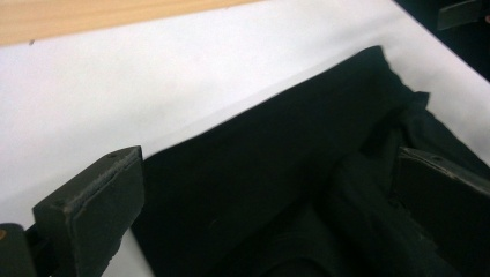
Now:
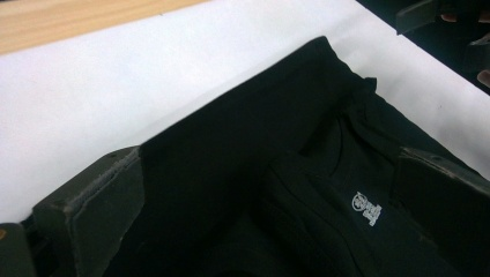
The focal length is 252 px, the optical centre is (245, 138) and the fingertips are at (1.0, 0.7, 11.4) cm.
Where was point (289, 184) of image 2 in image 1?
[358, 183]
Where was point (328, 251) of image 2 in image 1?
[395, 251]
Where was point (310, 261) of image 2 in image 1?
[374, 258]
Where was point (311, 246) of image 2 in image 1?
[377, 244]
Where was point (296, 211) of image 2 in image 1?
[364, 209]
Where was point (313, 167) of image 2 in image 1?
[379, 171]
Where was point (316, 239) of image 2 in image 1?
[383, 238]
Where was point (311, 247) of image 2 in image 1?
[377, 245]
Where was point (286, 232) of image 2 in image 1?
[352, 228]
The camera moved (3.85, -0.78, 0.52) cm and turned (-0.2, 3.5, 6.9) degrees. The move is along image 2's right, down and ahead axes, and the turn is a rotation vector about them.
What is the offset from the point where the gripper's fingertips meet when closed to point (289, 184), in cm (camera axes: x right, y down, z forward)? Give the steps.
In image 1: (358, 183)
Lens distortion: small
Without the rotation = (358, 183) rotated by (0.2, -3.5, -6.9) degrees = (344, 168)
Parallax in x = 344 - 289 = 55 px
Pixels from centre = 344 - 245 = 99 px
Depth = (focal length · move right - pixels from centre · move ahead) / parallax = (252 · 3.85 - 99 · 0.52) / 55 = (970.2 - 51.48) / 55 = 918.72 / 55 = 16.7 cm
Right of the camera = (x - centre x) · depth / focal length = (289 - 245) · 16.7 / 252 = 2.9 cm
Down from the camera = (y - centre y) · depth / focal length = (184 - 138) · 16.7 / 252 = 3.0 cm
Offset = (right, down, depth) - fingertips = (2.9, 3.0, 16.7) - (1.0, 0.7, 11.4) = (1.9, 2.3, 5.3) cm
Between the fingers? no
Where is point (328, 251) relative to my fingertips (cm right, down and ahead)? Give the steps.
In image 1: (395, 251)
Lens distortion: small
Without the rotation = (395, 251) rotated by (0.2, -3.5, -6.9) degrees = (386, 229)
Parallax in x = 386 - 328 = 58 px
Pixels from centre = 386 - 245 = 141 px
Depth = (focal length · move right - pixels from centre · move ahead) / parallax = (252 · 3.85 - 141 · 0.52) / 58 = (970.2 - 73.32) / 58 = 896.88 / 58 = 15.5 cm
Right of the camera = (x - centre x) · depth / focal length = (328 - 245) · 15.5 / 252 = 5.1 cm
Down from the camera = (y - centre y) · depth / focal length = (251 - 138) · 15.5 / 252 = 7.0 cm
Offset = (right, down, depth) - fingertips = (5.1, 7.0, 15.5) - (1.0, 0.7, 11.4) = (4.1, 6.3, 4.1) cm
Between the fingers? no
